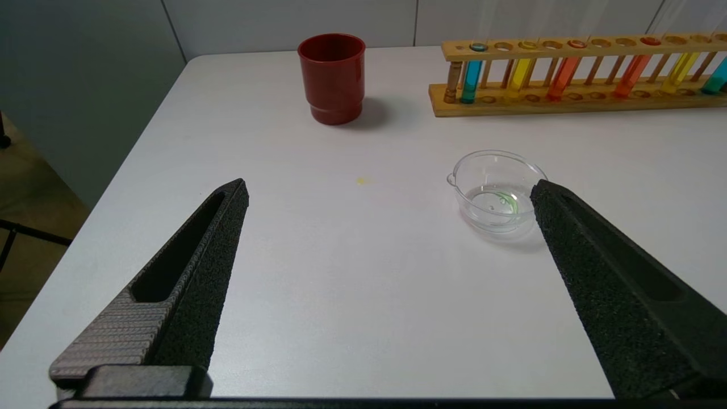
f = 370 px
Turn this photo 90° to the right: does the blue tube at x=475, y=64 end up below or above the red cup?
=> below
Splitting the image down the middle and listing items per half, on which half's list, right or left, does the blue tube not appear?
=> left
